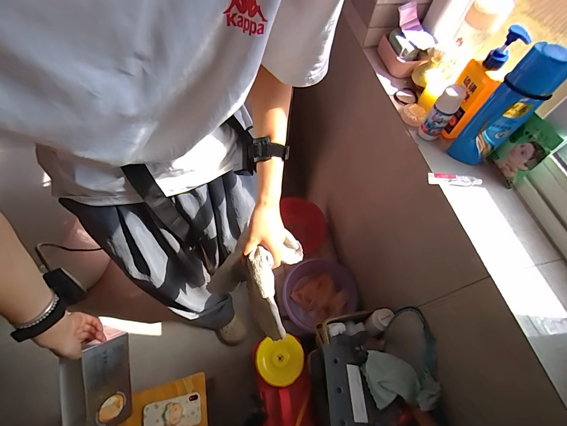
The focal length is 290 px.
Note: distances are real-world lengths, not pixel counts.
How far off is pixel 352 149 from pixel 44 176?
0.992 m

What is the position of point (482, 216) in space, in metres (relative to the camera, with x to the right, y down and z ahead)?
(0.350, 0.007, 0.509)

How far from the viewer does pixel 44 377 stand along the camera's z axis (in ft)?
3.824

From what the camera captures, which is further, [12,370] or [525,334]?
[12,370]

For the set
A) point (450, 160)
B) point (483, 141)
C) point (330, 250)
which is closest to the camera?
point (483, 141)

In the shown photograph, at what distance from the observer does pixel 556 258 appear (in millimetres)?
487

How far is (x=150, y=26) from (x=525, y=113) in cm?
54.3

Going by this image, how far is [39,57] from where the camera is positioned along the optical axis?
187 millimetres

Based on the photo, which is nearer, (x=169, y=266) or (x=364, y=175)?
(x=169, y=266)

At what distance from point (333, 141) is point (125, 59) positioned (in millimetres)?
828

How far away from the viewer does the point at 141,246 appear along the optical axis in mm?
548

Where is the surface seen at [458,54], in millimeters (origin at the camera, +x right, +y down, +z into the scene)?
(337, -304, 556)

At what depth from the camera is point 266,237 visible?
470 mm

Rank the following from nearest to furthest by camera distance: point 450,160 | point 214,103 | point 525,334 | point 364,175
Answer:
point 214,103, point 525,334, point 450,160, point 364,175

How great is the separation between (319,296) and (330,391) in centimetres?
40.1

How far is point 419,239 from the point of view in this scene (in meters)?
0.646

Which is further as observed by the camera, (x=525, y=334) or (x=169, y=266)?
(x=169, y=266)

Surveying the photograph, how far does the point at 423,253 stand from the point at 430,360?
23.7cm

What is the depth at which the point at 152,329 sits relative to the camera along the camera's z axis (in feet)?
3.781

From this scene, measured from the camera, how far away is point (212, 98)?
0.307 meters

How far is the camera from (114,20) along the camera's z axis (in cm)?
19.3

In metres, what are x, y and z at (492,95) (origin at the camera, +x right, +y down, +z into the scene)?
(0.339, -0.190, 0.468)

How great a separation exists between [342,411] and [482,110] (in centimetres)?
64.4
